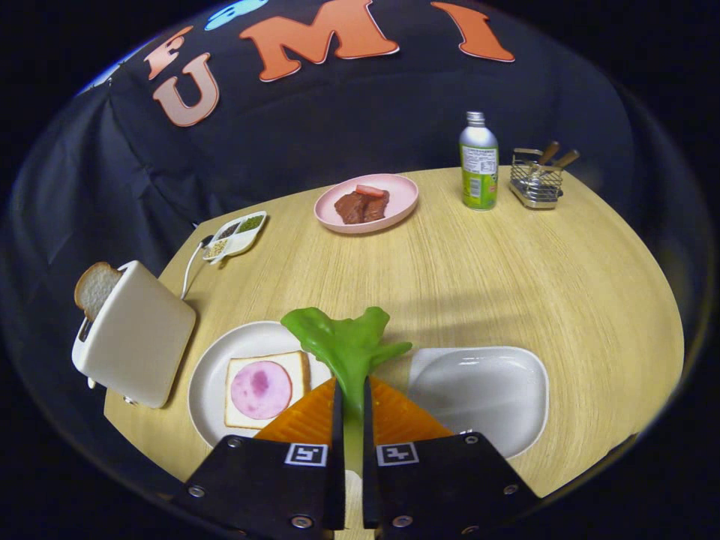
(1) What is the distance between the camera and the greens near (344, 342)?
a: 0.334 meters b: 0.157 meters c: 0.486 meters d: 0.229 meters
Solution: b
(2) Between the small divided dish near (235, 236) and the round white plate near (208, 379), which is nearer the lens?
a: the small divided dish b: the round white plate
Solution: b
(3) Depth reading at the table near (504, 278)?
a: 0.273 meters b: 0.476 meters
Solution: a
